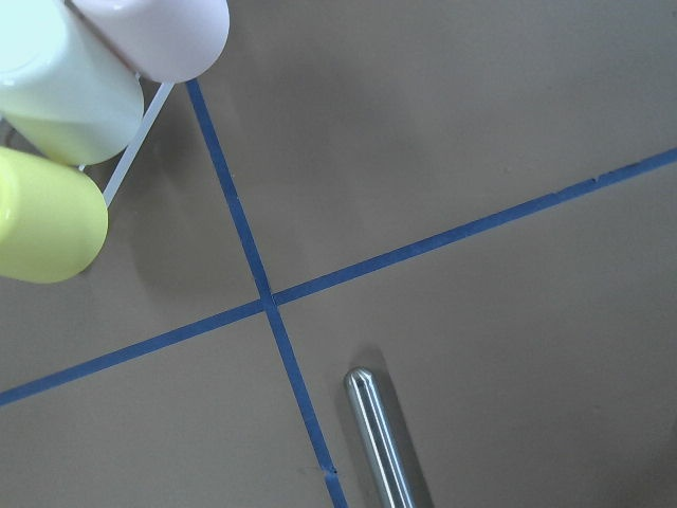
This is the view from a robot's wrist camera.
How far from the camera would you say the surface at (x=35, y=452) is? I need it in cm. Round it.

Depth: 38 cm.

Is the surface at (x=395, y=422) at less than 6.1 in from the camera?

No.

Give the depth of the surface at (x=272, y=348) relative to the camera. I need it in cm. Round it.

I'd estimate 38 cm.

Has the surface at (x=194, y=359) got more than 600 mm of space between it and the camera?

No.

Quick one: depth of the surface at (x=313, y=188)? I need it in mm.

Its depth is about 381 mm.

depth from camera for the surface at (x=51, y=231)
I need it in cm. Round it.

The camera is 27 cm from the surface at (x=51, y=231).

